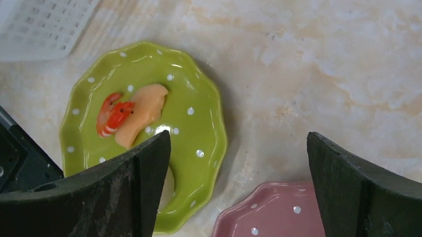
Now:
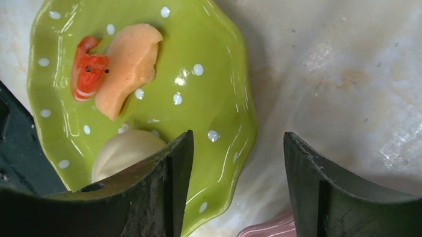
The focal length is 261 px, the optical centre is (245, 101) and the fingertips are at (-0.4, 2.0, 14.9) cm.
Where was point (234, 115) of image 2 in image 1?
[213, 138]
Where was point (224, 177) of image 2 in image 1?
[207, 182]
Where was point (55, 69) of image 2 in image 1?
[83, 117]
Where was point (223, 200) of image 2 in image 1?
[205, 197]
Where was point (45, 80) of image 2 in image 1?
[74, 125]
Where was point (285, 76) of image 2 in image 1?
[244, 113]
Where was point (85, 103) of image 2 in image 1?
[107, 138]
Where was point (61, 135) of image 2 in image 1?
[80, 166]
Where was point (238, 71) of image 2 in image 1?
[216, 109]
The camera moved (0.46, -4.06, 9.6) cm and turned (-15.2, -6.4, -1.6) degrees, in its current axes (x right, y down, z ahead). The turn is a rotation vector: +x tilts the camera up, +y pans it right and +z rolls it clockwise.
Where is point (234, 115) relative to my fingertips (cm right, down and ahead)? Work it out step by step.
In image 1: (213, 138)
Lens distortion: small
Corrected for the turn = (213, 138) rotated by (15.2, 6.4, 1.6) degrees = (242, 68)
Disparity in y = 68 − 115 = -47 px
Pixels from centre = 68 − 101 = -33 px
Depth = (focal length × move down − pixels from centre × move ahead) ÷ disparity = (261 × (-4.06) − (-33) × 9.6) ÷ (-47) = (-1059.66 − (-316.8)) ÷ (-47) = -742.86 ÷ (-47) = 15.8 cm
Right of the camera = (x − centre x) × depth ÷ focal length = (234 − 245) × 15.8 ÷ 261 = -0.7 cm
Down from the camera = (y − centre y) × depth ÷ focal length = (115 − 101) × 15.8 ÷ 261 = 0.8 cm
From the fingertips = (right, down, depth) − fingertips = (-0.7, 0.8, 15.8) − (-0.4, 2.0, 14.9) = (-0.3, -1.2, 0.9) cm
Would closing now pinch that exact spot? maybe
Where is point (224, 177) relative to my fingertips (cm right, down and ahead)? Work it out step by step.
In image 1: (207, 182)
Lens distortion: small
Corrected for the turn = (207, 182) rotated by (15.2, 6.4, 1.6) degrees = (236, 109)
Disparity in y = 109 − 177 = -68 px
Pixels from centre = 109 − 101 = 8 px
Depth = (focal length × move down − pixels from centre × move ahead) ÷ disparity = (261 × (-4.06) − 8 × 9.6) ÷ (-68) = (-1059.66 − 76.8) ÷ (-68) = -1136.46 ÷ (-68) = 16.7 cm
Right of the camera = (x − centre x) × depth ÷ focal length = (224 − 245) × 16.7 ÷ 261 = -1.3 cm
Down from the camera = (y − centre y) × depth ÷ focal length = (177 − 101) × 16.7 ÷ 261 = 4.9 cm
From the fingertips = (right, down, depth) − fingertips = (-1.3, 4.9, 16.7) − (-0.4, 2.0, 14.9) = (-0.9, 2.9, 1.8) cm
Would closing now pinch that exact spot? no
